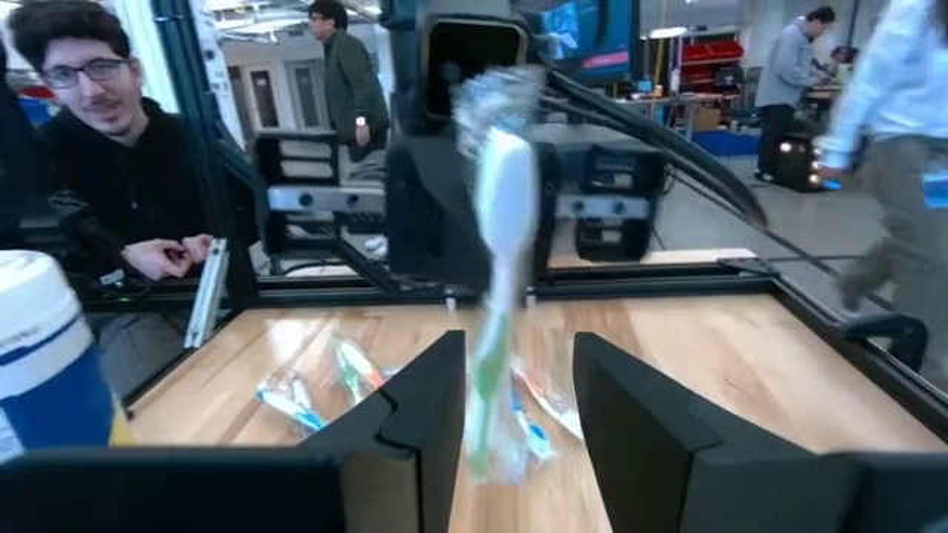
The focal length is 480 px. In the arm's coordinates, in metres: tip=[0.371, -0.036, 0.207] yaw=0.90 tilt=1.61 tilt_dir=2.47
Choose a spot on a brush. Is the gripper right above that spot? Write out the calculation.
Brush: at (496, 253)
Going straight down, the gripper lands: below the image
Offset right in the image ~ -0.004 m
Offset up in the image ~ 0.030 m
Image right, in the arm's axes = (cos(yaw), sin(yaw)) = (cos(0.90), sin(0.90)) = (0.622, 0.783)
Image up, in the arm's axes = (-sin(yaw), cos(yaw)) = (-0.783, 0.622)
Move = offset right * image right + offset up * image up = -0.004 * (0.622, 0.783) + 0.030 * (-0.783, 0.622) = (-0.026, 0.016) m
Goal = tip + move = (0.371, -0.036) + (-0.026, 0.016) = (0.345, -0.020) m
Distance to move = sqrt((-0.026)**2 + 0.016**2) = 0.031 m
Lined up (within 0.02 m)? 0.031 >= 0.02, so no
